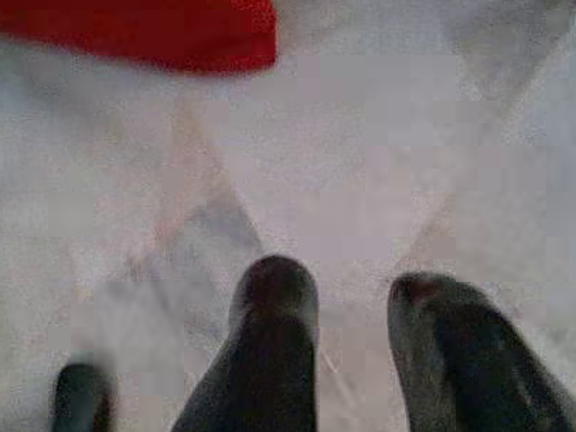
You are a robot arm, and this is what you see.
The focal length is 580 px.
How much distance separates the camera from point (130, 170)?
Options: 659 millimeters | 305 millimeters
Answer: 659 millimeters
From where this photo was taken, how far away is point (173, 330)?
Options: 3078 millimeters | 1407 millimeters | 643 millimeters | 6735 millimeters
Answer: 643 millimeters
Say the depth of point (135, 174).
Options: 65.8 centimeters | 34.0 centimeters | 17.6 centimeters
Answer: 65.8 centimeters
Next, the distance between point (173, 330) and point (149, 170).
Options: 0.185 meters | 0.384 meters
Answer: 0.185 meters
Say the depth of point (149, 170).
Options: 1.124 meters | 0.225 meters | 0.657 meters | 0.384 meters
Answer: 0.657 meters
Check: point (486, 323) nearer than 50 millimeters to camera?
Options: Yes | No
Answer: No
